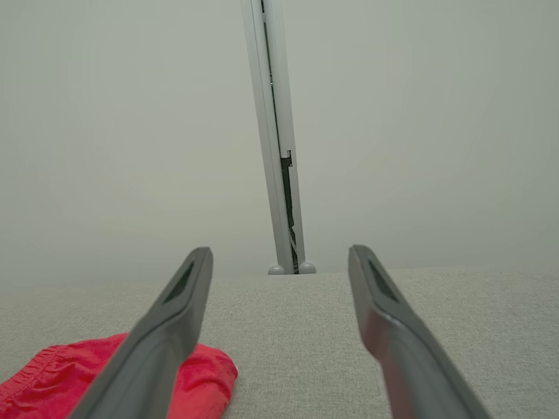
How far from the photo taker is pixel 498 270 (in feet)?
1.429

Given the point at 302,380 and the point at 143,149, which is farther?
the point at 143,149

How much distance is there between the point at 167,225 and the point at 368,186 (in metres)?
0.455

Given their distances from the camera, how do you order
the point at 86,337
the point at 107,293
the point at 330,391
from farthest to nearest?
the point at 107,293 > the point at 86,337 > the point at 330,391

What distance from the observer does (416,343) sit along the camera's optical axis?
0.232 ft

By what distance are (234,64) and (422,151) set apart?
1.327 ft

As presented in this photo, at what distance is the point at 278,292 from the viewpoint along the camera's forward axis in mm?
429

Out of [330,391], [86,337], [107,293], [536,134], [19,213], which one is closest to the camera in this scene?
[330,391]

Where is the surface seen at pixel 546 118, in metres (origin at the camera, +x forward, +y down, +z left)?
(0.626, -0.168, -0.495)

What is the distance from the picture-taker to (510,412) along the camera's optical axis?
23.3 centimetres

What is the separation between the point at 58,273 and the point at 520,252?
107.8 cm

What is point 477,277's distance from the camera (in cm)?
42.5

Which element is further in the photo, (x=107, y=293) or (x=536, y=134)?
(x=536, y=134)

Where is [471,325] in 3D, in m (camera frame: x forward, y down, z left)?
(0.329, 0.116, -0.191)

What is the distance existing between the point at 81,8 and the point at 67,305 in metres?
0.558

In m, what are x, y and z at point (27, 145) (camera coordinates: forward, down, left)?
(0.737, -0.143, 0.558)

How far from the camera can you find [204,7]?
0.636 m

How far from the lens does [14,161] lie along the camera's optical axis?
0.751m

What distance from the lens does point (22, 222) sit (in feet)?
2.611

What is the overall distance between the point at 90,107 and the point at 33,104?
0.130 m

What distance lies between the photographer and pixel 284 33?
0.643 metres

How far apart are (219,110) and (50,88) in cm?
35.7

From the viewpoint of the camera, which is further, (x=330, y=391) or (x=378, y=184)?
(x=378, y=184)
